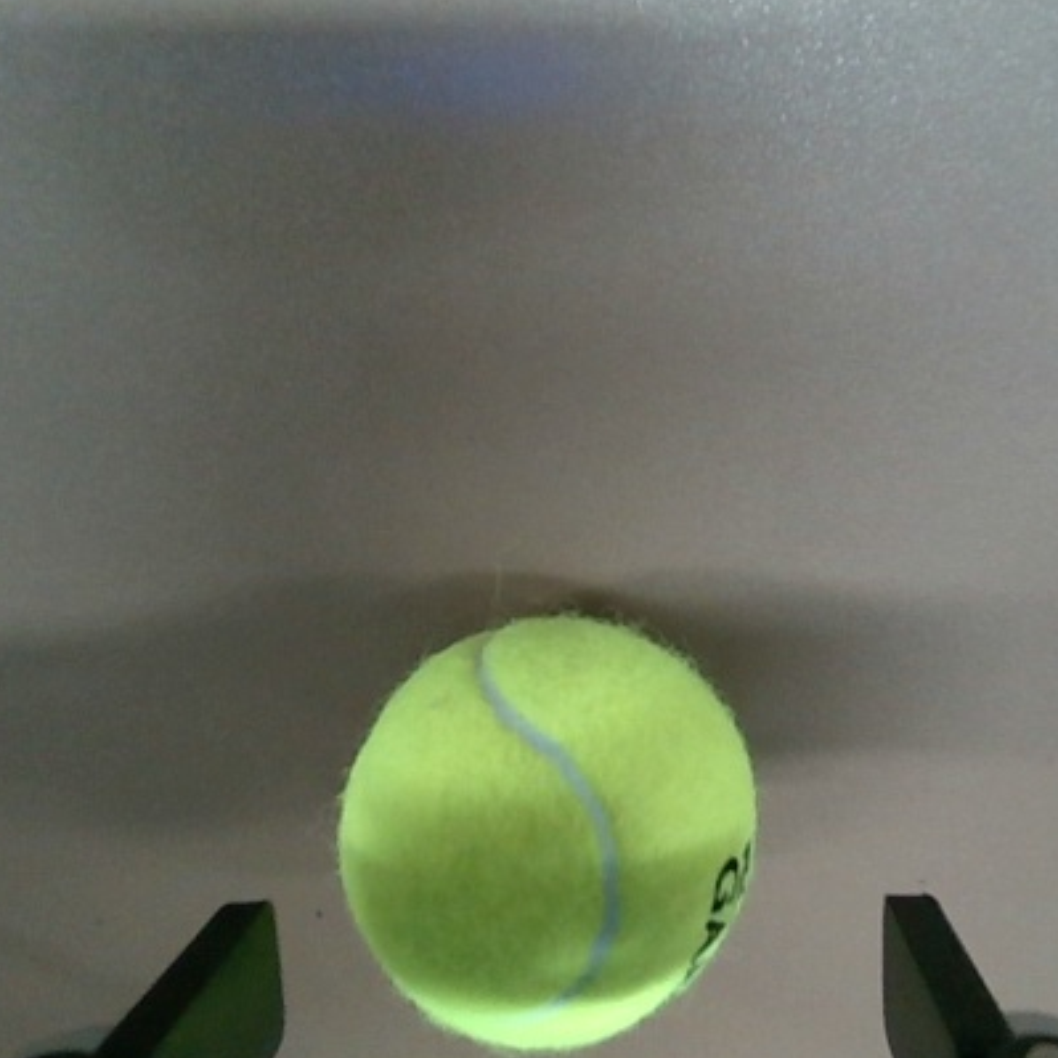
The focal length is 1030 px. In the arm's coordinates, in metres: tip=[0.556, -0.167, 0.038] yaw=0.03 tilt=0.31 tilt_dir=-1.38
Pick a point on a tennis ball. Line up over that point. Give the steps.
Tennis ball: at (547, 820)
Going straight down, the gripper lands at: (582, 918)
Error right in the picture ≈ -0.004 m
Error up in the picture ≈ 0.029 m
Picture right, in the arm's axes = (cos(yaw), sin(yaw)) = (cos(0.03), sin(0.03)) = (1.000, 0.030)
Picture up, in the arm's axes = (-sin(yaw), cos(yaw)) = (-0.030, 1.000)
Move = error right × picture right + error up × picture up = -0.004 × (1.000, 0.030) + 0.029 × (-0.030, 1.000) = (-0.005, 0.029) m
Target = tip + move = (0.556, -0.167) + (-0.005, 0.029) = (0.551, -0.138) m
Length of the move = √((-0.005)² + 0.029²) = 0.029 m
Lined up before moving (within 0.02 m)? 0.029 ≥ 0.02, so no
